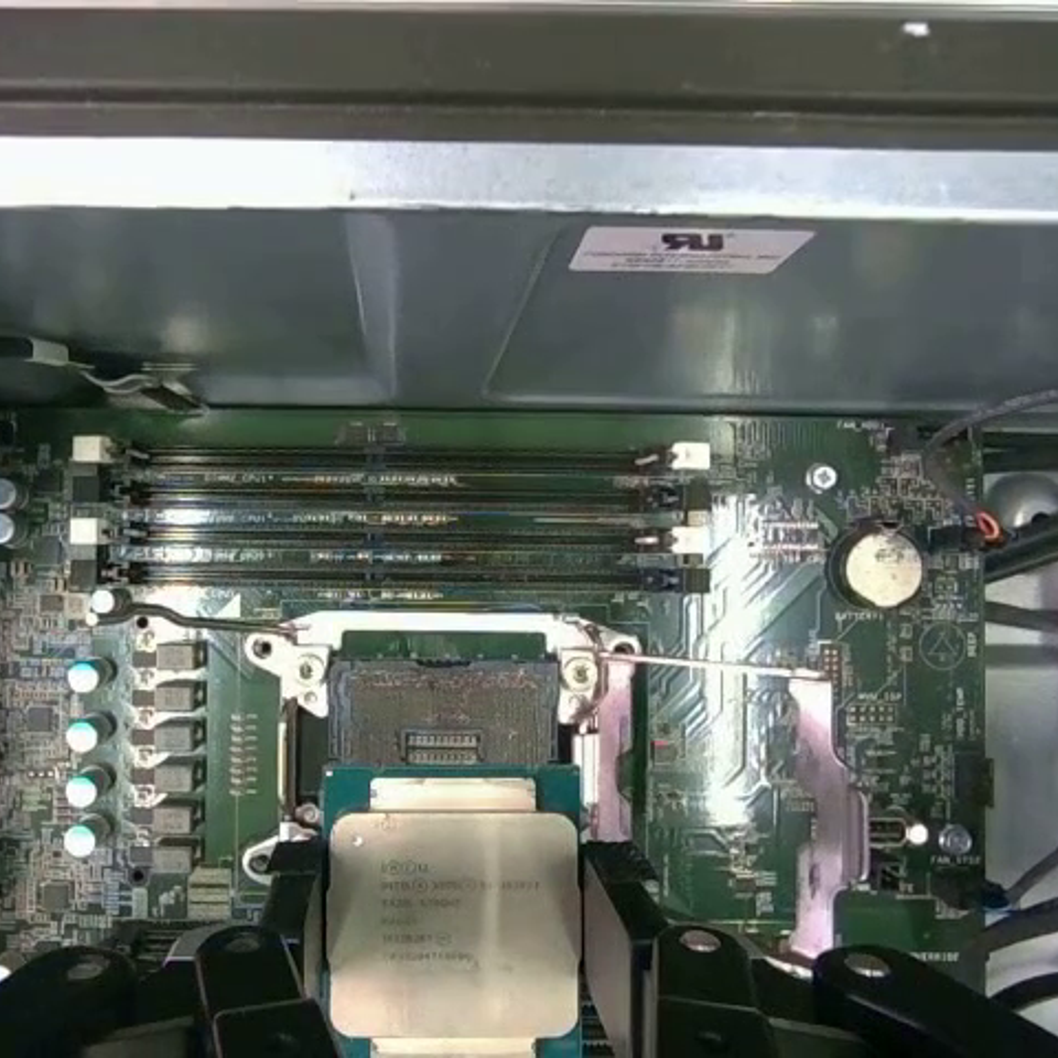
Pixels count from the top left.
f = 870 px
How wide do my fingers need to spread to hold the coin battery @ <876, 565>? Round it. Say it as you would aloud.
one inch

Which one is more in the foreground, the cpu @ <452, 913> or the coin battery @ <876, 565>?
the cpu

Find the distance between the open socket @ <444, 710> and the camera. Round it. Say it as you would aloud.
nine inches

